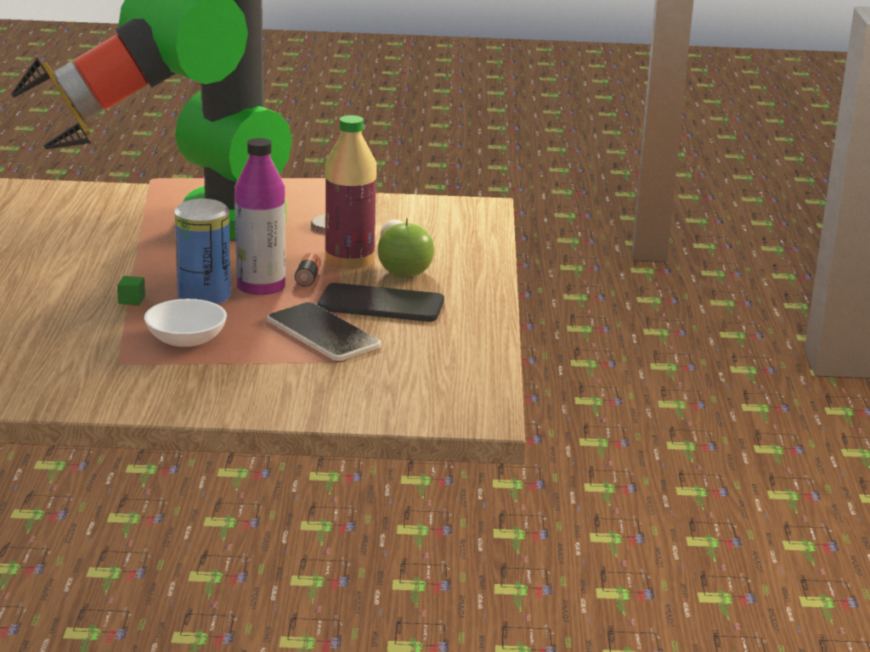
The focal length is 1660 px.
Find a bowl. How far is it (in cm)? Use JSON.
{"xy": [185, 322], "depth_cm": 199.7}
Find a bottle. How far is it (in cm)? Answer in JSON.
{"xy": [260, 222], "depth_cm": 204.9}
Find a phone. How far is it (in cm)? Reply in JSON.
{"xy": [324, 331], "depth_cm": 198.4}
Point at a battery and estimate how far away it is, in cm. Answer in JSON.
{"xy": [307, 269], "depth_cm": 210.8}
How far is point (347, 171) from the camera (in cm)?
211.5
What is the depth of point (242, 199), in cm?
204.3
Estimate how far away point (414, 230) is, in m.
2.128
